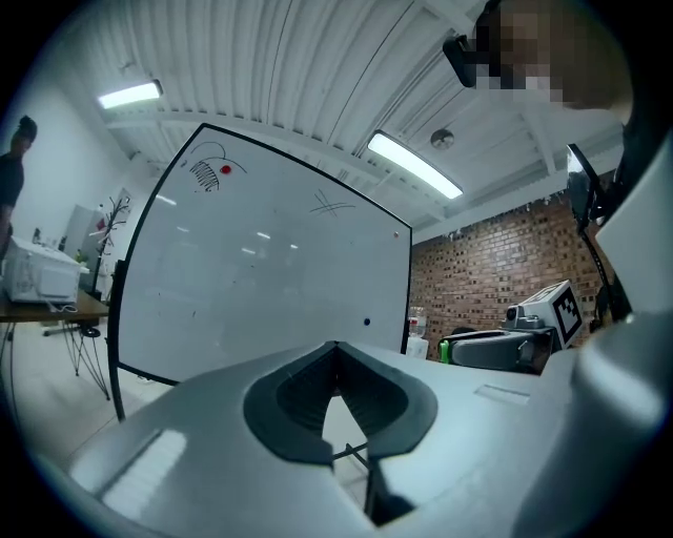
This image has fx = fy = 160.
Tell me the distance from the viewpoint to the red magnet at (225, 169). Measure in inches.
16.8 in
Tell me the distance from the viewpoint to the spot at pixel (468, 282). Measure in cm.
171.0 cm
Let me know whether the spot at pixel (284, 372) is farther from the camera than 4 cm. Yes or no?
Yes
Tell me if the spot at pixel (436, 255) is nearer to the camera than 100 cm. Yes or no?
No
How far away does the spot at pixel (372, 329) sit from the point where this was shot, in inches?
26.7 in
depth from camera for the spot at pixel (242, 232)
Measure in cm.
44.9 cm
